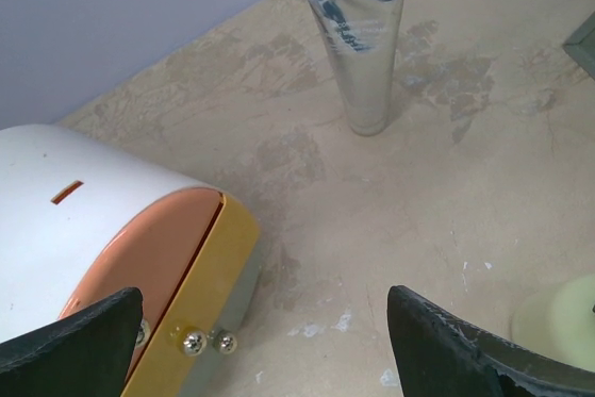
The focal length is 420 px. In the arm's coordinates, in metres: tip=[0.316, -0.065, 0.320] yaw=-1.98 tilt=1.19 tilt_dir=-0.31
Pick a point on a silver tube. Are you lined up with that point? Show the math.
Silver tube: pixel (358, 17)
Where the gripper would land if it went straight down: (349, 348)
Offset right in the picture ≈ 0.040 m
Offset up in the picture ≈ 0.248 m
Picture right, in the arm's axes = (cos(yaw), sin(yaw)) = (cos(-1.98), sin(-1.98)) = (-0.398, -0.917)
Picture up, in the arm's axes = (-sin(yaw), cos(yaw)) = (0.917, -0.398)
Move = offset right × picture right + offset up × picture up = 0.040 × (-0.398, -0.917) + 0.248 × (0.917, -0.398) = (0.211, -0.135) m
Target = tip + move = (0.316, -0.065) + (0.211, -0.135) = (0.527, -0.200) m
Distance to move = √(0.211² + (-0.135)²) = 0.250 m
Lined up (within 0.02 m)? 0.250 ≥ 0.02, so no
